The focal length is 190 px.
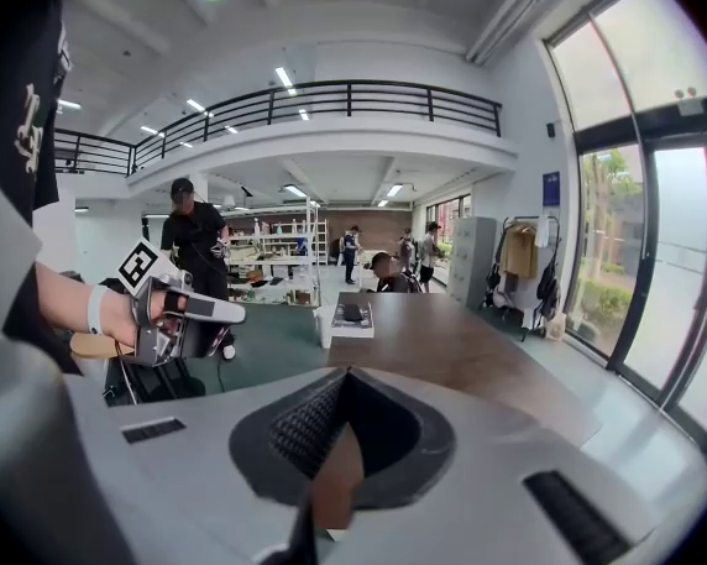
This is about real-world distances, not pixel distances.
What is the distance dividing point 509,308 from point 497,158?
2.386 m

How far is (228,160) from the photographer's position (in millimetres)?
2337

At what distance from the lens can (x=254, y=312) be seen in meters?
2.806

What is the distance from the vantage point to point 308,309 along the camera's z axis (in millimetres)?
2986

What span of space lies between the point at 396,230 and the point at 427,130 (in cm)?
333.1

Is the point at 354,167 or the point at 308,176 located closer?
the point at 354,167

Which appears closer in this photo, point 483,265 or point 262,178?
point 483,265

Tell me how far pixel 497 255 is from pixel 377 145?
94.62 inches

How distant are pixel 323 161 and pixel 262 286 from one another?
2746 mm

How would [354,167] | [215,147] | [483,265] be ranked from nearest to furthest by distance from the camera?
[215,147] < [483,265] < [354,167]

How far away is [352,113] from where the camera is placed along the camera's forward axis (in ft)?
7.624

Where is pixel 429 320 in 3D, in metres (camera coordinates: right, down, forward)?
(0.394, 0.199, 0.921)

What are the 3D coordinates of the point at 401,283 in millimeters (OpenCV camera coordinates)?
(450, 12, 1732)

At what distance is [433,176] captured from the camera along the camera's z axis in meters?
3.979

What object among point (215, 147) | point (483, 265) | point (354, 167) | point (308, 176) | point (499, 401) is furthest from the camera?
point (308, 176)

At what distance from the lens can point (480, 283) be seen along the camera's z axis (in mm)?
3183

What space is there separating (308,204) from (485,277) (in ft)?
11.138

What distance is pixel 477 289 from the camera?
321.4 cm

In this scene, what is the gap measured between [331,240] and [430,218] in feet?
9.903

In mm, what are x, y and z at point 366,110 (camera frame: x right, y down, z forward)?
(225, -2689, 2284)

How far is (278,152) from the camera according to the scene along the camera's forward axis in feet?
7.629

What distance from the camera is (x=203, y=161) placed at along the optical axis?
2.324 meters

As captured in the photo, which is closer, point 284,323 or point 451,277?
point 284,323
